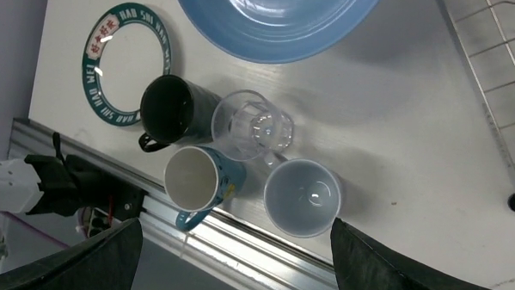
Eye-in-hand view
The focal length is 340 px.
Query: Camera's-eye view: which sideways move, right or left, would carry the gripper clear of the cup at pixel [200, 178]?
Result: Right
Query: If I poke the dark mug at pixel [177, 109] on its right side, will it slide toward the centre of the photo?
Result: No
